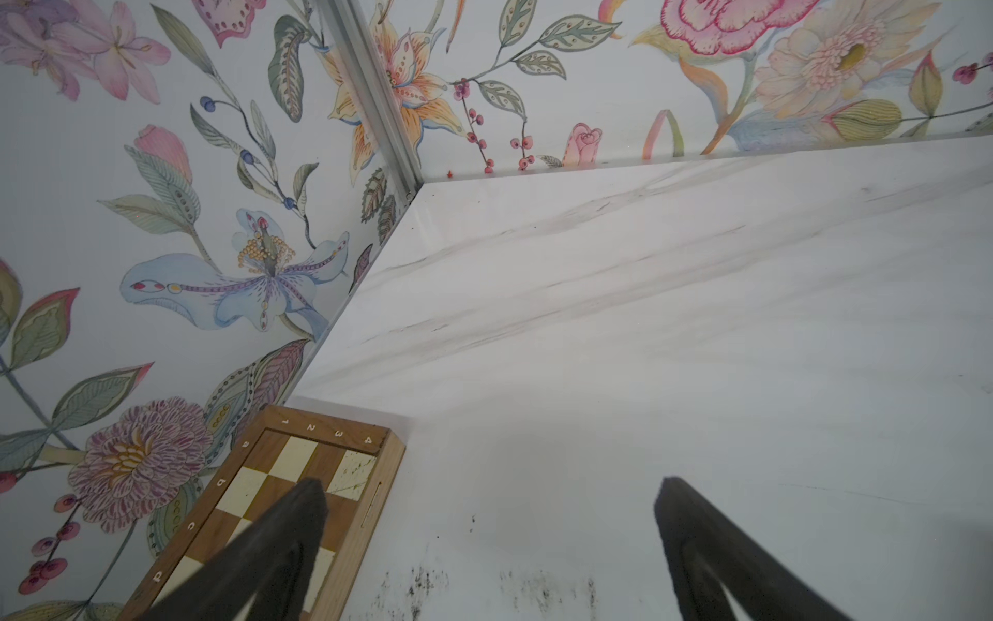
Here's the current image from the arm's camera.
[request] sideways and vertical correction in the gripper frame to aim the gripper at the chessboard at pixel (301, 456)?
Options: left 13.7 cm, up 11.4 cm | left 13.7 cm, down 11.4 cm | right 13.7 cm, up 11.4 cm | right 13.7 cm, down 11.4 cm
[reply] left 13.7 cm, down 11.4 cm
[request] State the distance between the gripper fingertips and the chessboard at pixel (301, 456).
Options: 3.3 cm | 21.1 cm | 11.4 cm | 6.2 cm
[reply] 21.1 cm
